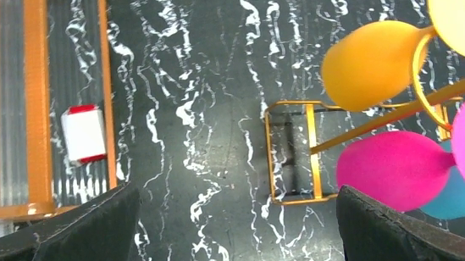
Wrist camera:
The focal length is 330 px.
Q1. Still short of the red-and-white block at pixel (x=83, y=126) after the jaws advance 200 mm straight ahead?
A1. Yes

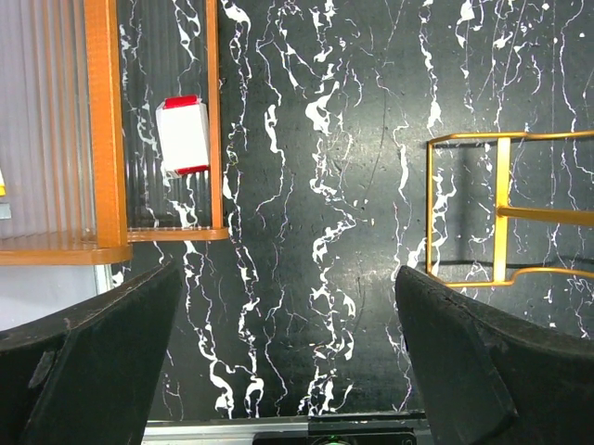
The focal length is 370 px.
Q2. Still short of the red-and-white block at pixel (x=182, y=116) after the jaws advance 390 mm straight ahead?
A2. No

